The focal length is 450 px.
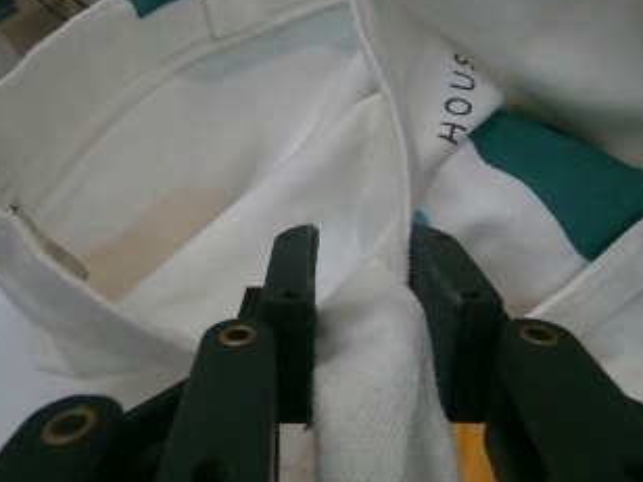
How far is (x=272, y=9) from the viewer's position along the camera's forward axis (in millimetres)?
222

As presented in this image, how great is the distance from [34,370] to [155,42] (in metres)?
0.173

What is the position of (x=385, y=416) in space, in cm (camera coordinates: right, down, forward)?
(1.0, 2.7, 7.1)

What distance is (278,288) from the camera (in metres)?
0.083

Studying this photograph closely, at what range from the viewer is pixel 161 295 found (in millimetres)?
218

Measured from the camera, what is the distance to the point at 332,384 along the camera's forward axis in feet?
0.253

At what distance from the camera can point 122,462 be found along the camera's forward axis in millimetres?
60

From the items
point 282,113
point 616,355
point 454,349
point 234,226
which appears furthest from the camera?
point 282,113

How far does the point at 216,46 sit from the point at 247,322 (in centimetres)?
18.8

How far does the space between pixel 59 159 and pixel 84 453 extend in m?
0.186

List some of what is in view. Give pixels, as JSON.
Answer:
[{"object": "tote bag", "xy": [218, 165]}]

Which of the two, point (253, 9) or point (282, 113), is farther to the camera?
point (282, 113)

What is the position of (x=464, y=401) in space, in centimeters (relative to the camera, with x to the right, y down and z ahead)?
(2.5, 2.8, 8.0)

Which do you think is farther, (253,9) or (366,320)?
(253,9)

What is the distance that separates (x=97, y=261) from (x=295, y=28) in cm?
16.0

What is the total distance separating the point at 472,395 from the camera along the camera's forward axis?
7.9 cm

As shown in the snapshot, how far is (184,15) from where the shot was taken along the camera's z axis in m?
0.211

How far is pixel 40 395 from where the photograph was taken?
217 mm
